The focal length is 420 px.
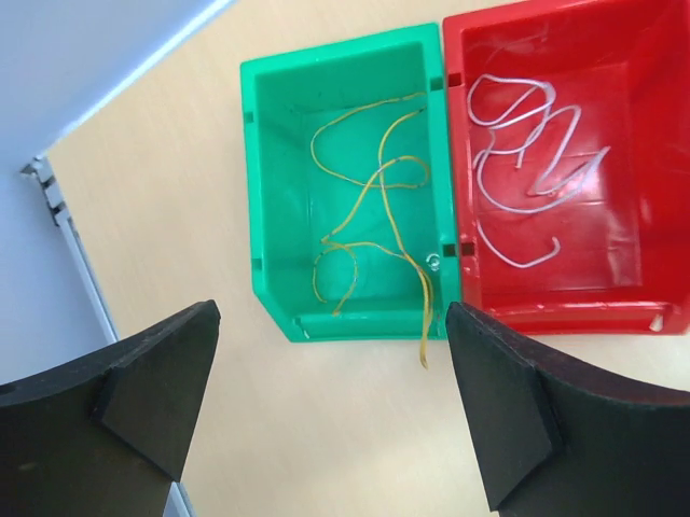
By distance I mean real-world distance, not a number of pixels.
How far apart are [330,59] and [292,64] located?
23mm

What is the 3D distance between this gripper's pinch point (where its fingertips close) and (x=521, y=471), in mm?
79

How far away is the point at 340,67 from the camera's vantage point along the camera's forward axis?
24.7cm

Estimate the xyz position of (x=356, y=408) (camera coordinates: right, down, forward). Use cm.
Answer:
(0.6, 10.8, 31.6)

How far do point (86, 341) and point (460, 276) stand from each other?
1.186ft

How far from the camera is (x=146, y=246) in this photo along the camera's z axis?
0.37 metres

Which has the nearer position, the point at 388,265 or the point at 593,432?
the point at 593,432

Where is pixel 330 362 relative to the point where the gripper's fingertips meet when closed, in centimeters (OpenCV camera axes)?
(-0.7, 5.8, 17.2)

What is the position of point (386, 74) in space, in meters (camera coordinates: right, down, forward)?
(0.024, -0.117, 0.259)

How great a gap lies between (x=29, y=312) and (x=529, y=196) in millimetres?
420

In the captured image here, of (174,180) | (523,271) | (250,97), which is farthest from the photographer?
(174,180)

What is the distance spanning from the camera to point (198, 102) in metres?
0.35

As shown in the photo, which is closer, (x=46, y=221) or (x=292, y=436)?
(x=292, y=436)

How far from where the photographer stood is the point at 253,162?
255 mm

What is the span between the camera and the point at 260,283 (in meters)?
0.25

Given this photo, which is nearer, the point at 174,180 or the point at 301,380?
the point at 301,380

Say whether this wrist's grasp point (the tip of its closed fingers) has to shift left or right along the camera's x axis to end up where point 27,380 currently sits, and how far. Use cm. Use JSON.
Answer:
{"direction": "left", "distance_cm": 5.7}

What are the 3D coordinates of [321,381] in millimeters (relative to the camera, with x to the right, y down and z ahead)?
(-20, 90, 323)

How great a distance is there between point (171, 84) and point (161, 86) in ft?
0.04

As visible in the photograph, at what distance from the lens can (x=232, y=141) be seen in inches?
13.60

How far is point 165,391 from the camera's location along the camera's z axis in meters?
0.11

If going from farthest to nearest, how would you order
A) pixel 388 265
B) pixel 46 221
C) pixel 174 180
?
pixel 46 221, pixel 174 180, pixel 388 265

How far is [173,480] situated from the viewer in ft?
0.37

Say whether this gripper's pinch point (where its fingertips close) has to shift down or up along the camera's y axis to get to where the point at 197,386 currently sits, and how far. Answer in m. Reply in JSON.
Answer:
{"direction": "down", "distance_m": 0.022}

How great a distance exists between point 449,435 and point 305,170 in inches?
8.70

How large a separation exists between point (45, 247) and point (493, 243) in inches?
16.44

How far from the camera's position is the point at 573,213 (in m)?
0.27
